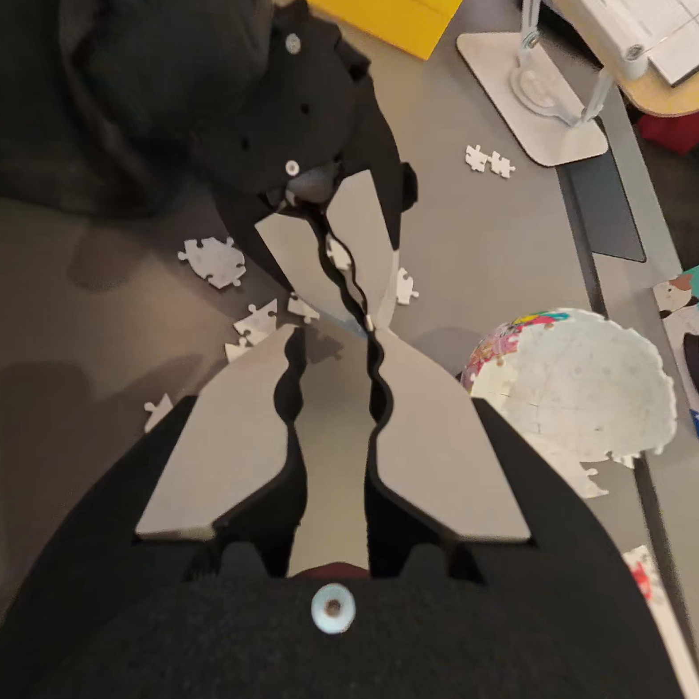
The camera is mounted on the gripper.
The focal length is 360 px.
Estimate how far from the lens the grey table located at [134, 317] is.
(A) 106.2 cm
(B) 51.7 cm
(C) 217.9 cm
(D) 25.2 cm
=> D
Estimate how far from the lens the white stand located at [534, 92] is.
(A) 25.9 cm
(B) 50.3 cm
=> B
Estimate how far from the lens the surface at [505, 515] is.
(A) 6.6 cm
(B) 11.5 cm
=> A
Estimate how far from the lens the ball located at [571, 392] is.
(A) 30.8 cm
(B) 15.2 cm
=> A
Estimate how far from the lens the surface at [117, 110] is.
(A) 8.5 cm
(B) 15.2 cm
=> A
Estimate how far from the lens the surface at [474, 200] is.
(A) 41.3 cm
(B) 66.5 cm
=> A
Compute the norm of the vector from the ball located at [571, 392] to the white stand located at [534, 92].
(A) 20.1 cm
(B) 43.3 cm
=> B
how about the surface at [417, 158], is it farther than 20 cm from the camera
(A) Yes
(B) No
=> A
